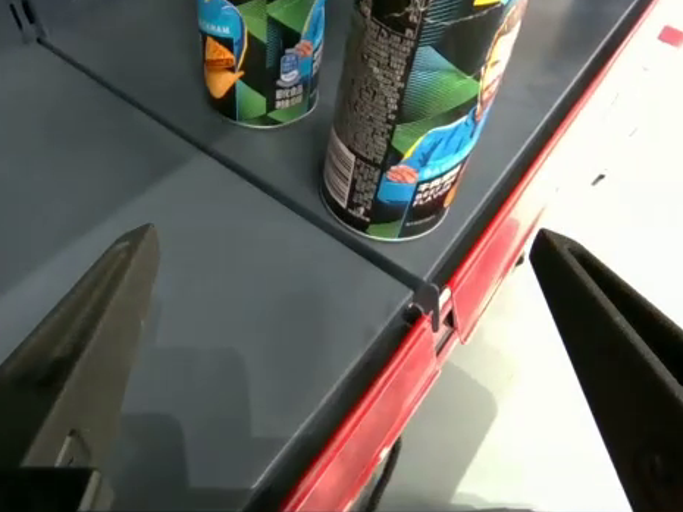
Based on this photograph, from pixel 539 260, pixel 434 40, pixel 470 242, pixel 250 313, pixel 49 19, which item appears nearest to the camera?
pixel 539 260

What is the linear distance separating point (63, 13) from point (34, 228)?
0.180m

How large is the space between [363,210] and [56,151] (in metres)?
0.164

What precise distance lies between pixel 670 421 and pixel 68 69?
33.4 centimetres

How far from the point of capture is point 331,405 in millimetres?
187

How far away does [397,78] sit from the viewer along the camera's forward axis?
0.592 feet

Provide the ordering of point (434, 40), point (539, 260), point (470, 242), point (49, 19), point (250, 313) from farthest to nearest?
point (49, 19), point (470, 242), point (250, 313), point (434, 40), point (539, 260)

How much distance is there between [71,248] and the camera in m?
0.213

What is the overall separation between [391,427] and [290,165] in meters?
0.143

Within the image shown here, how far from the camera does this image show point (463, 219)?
9.94 inches

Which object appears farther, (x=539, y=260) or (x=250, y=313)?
(x=250, y=313)

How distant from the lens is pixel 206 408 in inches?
7.03

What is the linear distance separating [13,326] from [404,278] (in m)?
0.167

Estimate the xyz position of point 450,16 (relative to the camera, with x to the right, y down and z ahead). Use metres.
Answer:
(0.035, -0.077, 0.162)

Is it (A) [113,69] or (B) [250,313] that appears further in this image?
(A) [113,69]

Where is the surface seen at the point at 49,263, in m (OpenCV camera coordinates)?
(-0.129, 0.003, 0.206)

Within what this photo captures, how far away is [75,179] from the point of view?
23.8 cm

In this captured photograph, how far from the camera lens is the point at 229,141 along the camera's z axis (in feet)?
0.883

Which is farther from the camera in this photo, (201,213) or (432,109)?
(201,213)

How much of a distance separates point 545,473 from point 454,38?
1.073m

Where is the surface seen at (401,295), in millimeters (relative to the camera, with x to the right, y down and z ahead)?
(26, 18, 221)

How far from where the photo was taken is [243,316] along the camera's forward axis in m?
0.205

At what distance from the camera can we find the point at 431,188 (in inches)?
8.63
